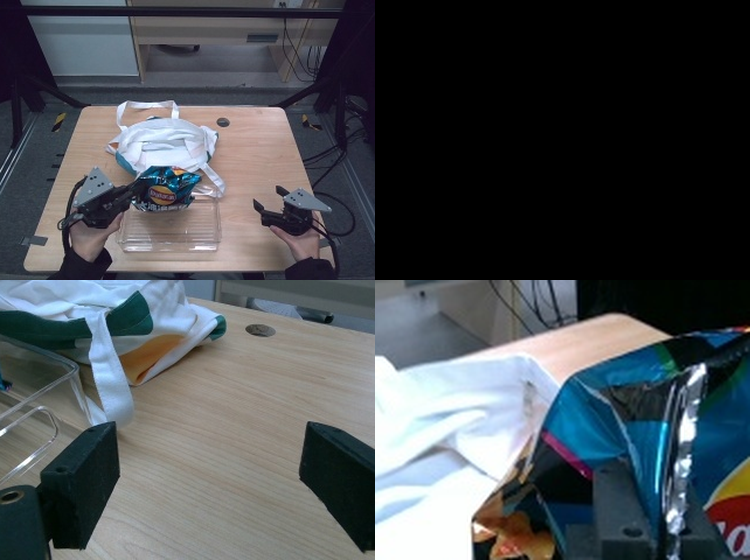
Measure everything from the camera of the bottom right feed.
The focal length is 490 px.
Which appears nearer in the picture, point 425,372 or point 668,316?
point 425,372

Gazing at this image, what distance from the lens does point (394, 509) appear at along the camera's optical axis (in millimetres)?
391

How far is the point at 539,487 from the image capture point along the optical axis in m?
0.135

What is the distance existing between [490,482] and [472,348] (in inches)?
65.12

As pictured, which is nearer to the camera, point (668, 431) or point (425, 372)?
point (668, 431)

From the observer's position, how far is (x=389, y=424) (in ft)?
1.330

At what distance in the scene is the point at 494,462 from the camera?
0.433 metres

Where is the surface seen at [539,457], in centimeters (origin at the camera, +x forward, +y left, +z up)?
(13.7, 0.6, -1.1)

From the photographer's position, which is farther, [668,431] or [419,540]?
[419,540]

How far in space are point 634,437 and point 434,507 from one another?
33.2 centimetres

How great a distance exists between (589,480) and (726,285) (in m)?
1.500

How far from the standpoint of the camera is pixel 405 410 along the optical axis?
0.414m

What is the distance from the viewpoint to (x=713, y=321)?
1556 mm

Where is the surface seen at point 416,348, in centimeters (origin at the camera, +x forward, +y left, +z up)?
(201.6, 58.1, 28.2)

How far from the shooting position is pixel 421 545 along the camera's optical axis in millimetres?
368

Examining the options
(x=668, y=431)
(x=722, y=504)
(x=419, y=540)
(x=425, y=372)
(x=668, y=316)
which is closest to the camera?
(x=668, y=431)

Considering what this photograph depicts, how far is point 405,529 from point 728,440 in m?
0.323

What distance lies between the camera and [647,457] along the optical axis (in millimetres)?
93

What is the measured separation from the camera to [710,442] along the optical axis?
0.360 ft

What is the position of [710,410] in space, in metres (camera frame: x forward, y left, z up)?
(0.107, -0.033, 0.002)

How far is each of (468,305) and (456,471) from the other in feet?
5.698

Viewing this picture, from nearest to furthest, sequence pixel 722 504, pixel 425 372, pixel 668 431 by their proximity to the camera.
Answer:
pixel 668 431 < pixel 722 504 < pixel 425 372

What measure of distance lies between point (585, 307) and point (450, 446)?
1384 mm
